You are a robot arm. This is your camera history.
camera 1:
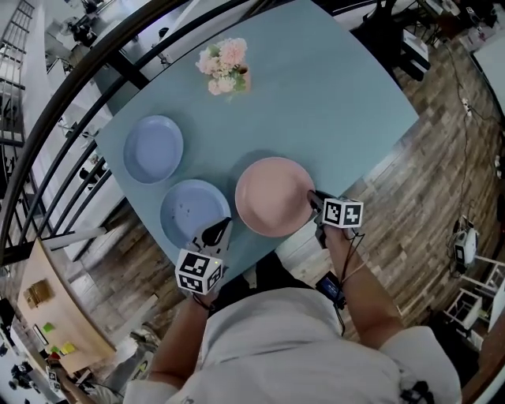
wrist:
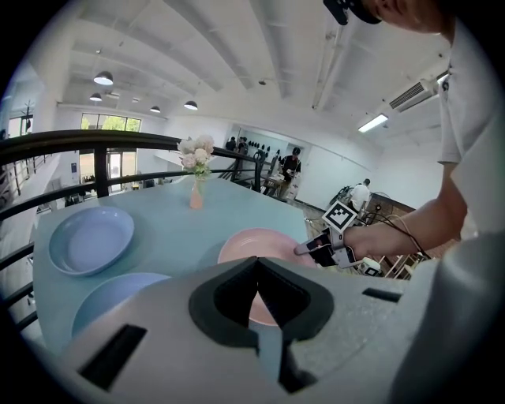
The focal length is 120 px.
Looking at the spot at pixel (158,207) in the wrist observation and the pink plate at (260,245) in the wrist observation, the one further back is the spot at pixel (158,207) in the wrist observation.
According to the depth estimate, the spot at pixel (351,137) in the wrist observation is 316.7 centimeters from the camera.
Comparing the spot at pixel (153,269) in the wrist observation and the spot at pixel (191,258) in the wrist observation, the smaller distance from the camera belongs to the spot at pixel (153,269) in the wrist observation.
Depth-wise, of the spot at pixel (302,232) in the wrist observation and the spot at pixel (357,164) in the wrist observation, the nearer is the spot at pixel (302,232) in the wrist observation.
